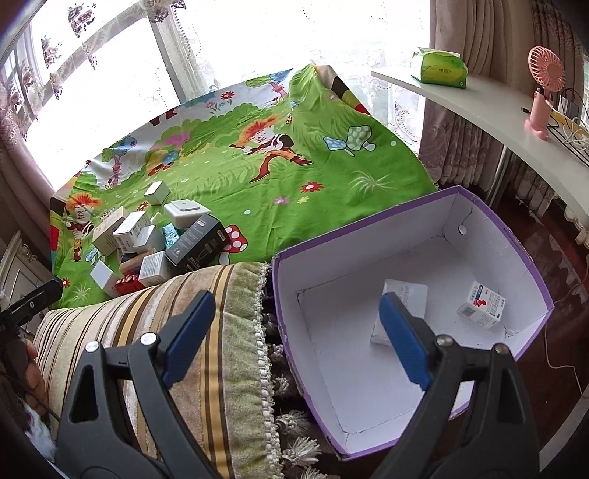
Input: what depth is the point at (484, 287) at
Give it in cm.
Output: ~23.9 centimetres
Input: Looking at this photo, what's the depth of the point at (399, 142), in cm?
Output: ~33.6 centimetres
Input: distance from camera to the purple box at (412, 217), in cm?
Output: ~29.8 centimetres
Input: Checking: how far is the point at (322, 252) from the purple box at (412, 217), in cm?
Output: ~14.2 centimetres
